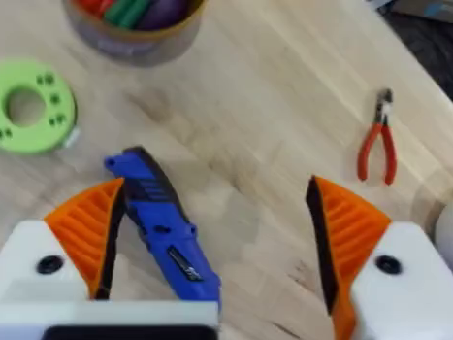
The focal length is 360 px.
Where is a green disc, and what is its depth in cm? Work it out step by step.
Position in the image: (23, 105)
Opposite edges: (23, 60), (23, 153)
Size in the image = 153 - 60 = 93 px
Real size: about 8.8 cm
Depth = focal length * real size / size in the image = 360 * 8.8 / 93 = 34.1 cm
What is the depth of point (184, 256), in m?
0.36
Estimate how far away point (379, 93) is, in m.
0.50
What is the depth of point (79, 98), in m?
0.37
